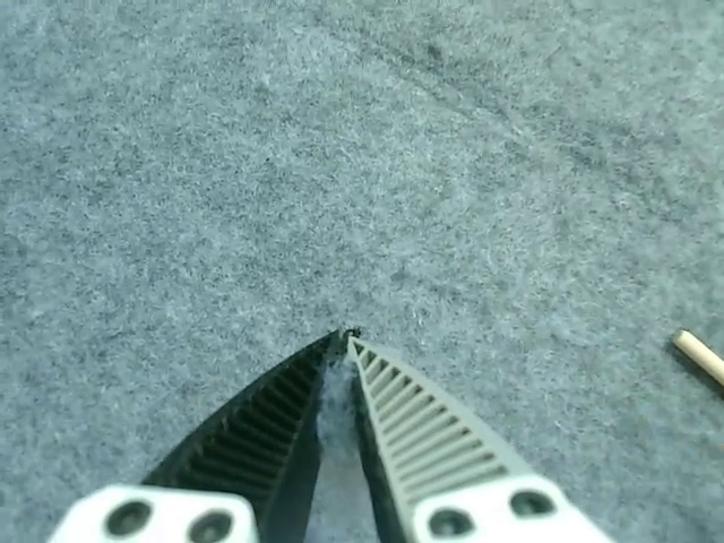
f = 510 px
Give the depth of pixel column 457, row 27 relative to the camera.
17.9 cm.
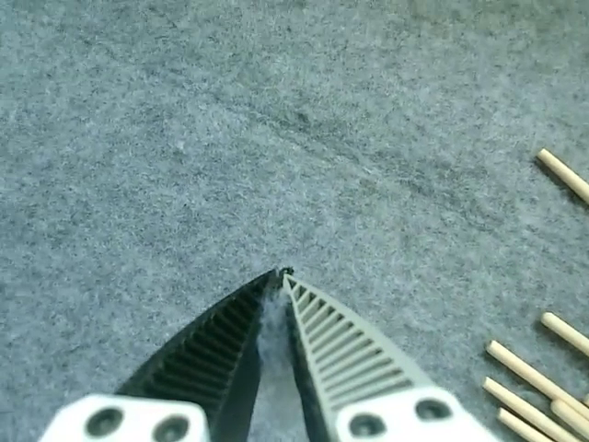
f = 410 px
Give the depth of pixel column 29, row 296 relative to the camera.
18.7 cm.
